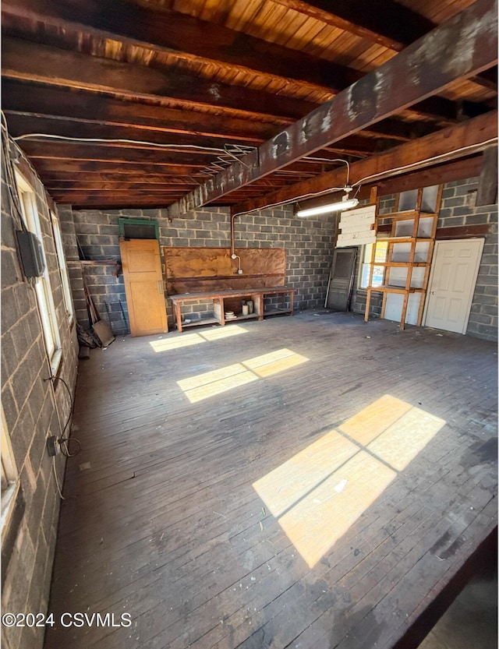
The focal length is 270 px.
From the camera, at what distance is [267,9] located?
1.20 m

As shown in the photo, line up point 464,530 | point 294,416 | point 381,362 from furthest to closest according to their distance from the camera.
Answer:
1. point 381,362
2. point 294,416
3. point 464,530

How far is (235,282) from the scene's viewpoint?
6898 millimetres

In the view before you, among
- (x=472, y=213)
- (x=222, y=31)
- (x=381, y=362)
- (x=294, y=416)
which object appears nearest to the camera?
(x=222, y=31)

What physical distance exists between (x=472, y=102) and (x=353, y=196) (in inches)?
86.9

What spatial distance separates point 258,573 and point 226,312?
5.55 meters

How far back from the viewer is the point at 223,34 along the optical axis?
130 cm

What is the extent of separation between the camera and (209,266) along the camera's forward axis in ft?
21.0

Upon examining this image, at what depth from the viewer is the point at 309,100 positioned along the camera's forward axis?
2.04 m

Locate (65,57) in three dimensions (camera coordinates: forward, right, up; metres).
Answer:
(1.38, -0.96, 1.39)

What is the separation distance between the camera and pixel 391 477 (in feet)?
6.70

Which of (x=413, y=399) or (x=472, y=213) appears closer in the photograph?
(x=413, y=399)

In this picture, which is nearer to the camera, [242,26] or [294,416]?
[242,26]

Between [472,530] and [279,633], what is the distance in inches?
52.2

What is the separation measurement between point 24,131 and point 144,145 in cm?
86

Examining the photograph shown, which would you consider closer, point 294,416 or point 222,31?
point 222,31

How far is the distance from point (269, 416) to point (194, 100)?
8.91 feet

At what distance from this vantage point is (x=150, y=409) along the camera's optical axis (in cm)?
299

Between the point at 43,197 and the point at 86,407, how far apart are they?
8.35 ft

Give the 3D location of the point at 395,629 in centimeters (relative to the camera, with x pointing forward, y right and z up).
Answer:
(122, 67, -140)

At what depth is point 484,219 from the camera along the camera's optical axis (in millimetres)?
4965

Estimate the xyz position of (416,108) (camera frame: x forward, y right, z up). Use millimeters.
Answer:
(2104, 1325, 1711)

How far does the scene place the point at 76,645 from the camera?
3.89 feet
